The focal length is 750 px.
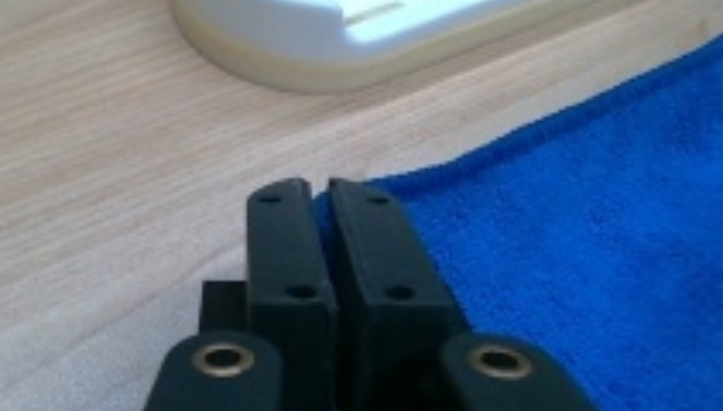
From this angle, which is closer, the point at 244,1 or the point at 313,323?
the point at 313,323

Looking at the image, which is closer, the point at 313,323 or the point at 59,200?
the point at 313,323

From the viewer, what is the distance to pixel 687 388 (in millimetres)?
138

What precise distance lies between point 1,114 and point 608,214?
0.446 ft

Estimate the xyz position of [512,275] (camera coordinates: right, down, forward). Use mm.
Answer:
(29, 14, 153)

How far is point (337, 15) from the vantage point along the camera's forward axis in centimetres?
16.4

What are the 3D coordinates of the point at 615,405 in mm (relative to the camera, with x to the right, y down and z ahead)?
(41, 33, 129)

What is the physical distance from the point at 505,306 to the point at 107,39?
4.36 inches

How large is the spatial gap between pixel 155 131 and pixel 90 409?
0.07 meters

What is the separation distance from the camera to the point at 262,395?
0.07m

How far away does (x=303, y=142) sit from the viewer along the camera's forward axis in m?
0.17

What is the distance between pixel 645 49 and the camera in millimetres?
227

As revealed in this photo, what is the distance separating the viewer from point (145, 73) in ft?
0.56

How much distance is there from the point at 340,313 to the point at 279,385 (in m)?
0.02

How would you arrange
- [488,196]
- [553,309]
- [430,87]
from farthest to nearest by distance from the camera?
[430,87]
[488,196]
[553,309]

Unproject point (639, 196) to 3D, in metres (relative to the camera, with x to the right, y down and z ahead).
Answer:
(0.062, -0.002, 0.182)

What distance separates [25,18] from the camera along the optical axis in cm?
17.3

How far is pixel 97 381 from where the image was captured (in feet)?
0.40

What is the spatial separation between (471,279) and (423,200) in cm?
2.4

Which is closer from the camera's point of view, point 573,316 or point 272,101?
point 573,316

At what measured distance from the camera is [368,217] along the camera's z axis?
0.316 ft

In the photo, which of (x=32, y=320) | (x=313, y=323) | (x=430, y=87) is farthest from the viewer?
(x=430, y=87)
